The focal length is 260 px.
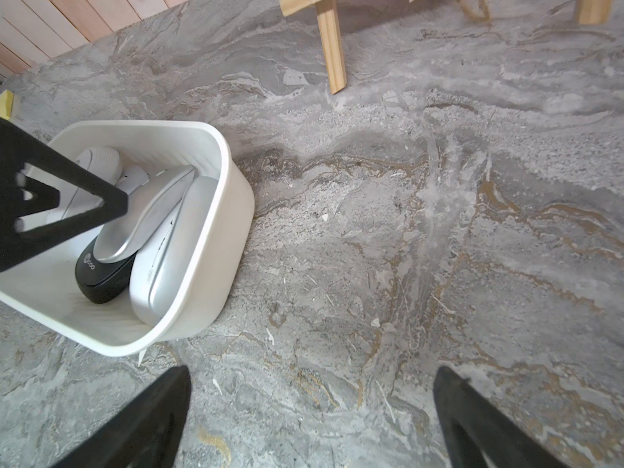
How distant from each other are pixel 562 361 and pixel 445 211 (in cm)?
10.4

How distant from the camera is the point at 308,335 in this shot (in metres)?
0.197

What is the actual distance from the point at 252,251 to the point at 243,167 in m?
0.087

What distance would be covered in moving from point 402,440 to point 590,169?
20.5cm

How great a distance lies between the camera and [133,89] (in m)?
0.385

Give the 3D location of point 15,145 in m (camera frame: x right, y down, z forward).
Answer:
(-0.145, -0.040, 0.127)

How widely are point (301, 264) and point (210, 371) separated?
0.356 feet

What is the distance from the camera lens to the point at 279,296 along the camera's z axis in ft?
0.700

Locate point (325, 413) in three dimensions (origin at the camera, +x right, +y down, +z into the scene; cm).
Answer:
(0.9, 11.3, 17.8)

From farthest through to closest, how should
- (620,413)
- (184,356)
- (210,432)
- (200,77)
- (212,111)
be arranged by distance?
(200,77) > (212,111) > (184,356) > (210,432) > (620,413)

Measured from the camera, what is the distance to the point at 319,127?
0.255m

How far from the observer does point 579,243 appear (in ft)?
0.539

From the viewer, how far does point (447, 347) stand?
0.553 ft

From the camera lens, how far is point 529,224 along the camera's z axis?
17.6 centimetres

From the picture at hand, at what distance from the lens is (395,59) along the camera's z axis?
252 mm

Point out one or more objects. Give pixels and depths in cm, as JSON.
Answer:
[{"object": "black Lecoo mouse", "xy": [102, 279], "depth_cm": 23.7}, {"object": "white storage box", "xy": [211, 276], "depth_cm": 19.0}, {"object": "wooden easel", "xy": [333, 52], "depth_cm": 23.0}, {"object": "silver mouse", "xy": [142, 219], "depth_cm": 21.2}]

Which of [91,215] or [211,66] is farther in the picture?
[211,66]
